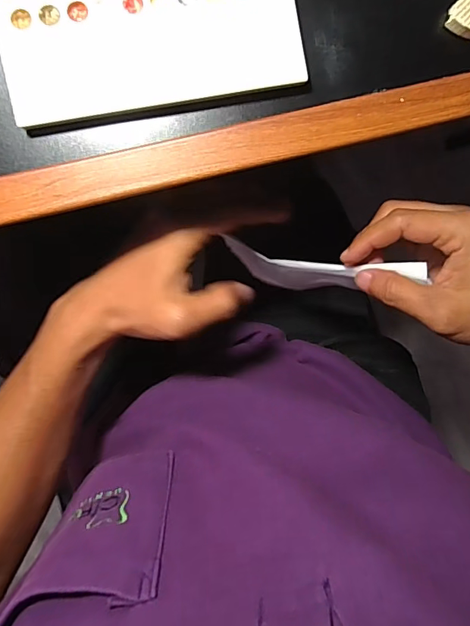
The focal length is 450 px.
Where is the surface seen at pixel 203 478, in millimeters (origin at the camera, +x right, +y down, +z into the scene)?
(-19, 103, 306)

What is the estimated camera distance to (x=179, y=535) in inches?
10.46

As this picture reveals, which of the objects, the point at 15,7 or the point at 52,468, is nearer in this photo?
the point at 15,7

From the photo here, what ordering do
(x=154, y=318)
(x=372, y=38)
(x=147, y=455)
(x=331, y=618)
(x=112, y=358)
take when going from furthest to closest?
(x=112, y=358), (x=147, y=455), (x=154, y=318), (x=372, y=38), (x=331, y=618)

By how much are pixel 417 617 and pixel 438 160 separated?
3.308 feet

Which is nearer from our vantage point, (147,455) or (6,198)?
(6,198)

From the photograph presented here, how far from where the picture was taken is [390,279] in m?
0.293

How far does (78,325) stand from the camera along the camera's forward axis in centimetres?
31.1

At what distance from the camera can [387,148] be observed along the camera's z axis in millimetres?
971

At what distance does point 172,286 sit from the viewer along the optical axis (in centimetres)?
30.0

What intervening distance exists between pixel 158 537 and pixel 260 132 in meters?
0.228

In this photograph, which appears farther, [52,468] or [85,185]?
[52,468]

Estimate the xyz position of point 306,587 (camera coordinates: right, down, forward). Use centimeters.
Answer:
(3.4, 12.5, 22.3)

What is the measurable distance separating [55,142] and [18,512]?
0.843ft

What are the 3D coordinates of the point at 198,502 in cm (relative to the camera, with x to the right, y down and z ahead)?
(-2.0, 11.1, 28.8)

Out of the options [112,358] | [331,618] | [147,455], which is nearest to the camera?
[331,618]

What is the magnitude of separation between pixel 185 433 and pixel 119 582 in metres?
0.119

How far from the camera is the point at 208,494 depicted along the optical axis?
29.2 centimetres

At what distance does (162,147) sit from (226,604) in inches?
8.86

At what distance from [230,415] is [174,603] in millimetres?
143

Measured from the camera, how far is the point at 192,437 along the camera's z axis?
0.344 m

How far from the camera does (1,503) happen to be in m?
0.335

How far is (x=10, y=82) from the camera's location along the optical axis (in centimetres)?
22.1
